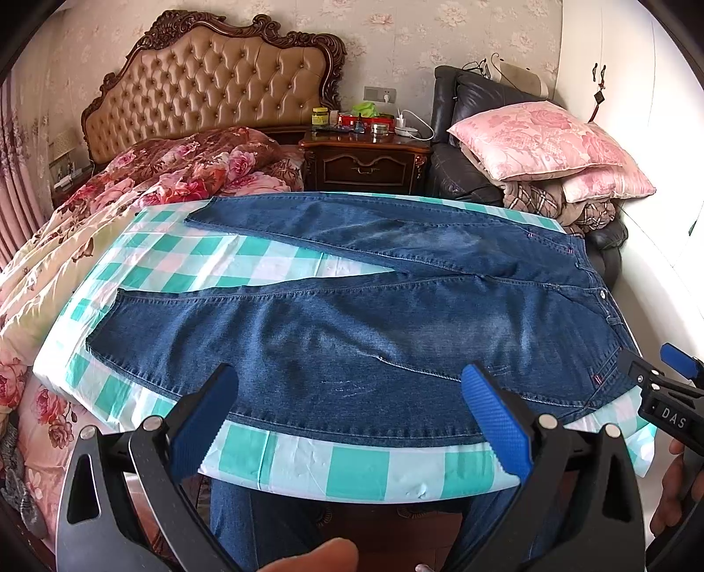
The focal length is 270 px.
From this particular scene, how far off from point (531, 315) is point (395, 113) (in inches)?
56.22

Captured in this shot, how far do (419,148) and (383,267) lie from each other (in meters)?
0.917

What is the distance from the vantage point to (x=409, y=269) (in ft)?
1.335

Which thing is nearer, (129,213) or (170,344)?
(170,344)

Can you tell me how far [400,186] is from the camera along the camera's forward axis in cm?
119.3

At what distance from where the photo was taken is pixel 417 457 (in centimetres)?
22.9

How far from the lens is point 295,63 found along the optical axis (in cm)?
105.2

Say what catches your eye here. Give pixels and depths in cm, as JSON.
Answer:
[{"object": "floral quilt", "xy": [132, 189], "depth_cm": 83.9}, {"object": "green-and-white checked cloth", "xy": [352, 470], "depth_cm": 22.5}, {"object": "wooden nightstand", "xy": [365, 162], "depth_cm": 112.1}]

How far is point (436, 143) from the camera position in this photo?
3.707 feet

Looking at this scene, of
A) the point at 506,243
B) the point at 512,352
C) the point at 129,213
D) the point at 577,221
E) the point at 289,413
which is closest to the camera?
the point at 289,413

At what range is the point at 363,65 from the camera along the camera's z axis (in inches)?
44.14

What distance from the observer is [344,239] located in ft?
1.565

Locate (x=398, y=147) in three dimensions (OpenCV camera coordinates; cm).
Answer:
(20.9, -63.1, 107.6)

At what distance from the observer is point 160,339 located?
32.8 cm

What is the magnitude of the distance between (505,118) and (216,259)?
1.045 meters

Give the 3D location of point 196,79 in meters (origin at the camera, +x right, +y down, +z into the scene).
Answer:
(-0.934, -1.264, 1.063)

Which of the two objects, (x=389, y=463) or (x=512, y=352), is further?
(x=512, y=352)

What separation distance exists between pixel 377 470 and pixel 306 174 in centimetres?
121.5
